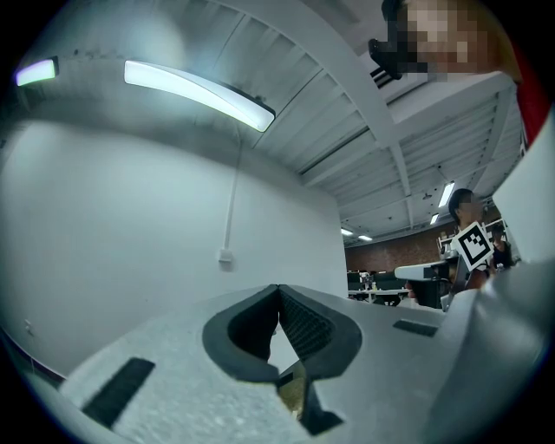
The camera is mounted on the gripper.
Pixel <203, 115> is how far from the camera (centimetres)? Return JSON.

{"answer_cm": 104.6}

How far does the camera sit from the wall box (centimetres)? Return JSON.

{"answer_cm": 94.6}

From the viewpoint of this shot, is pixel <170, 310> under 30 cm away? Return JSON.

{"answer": false}

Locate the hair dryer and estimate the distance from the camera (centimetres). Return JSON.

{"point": null, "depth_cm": null}

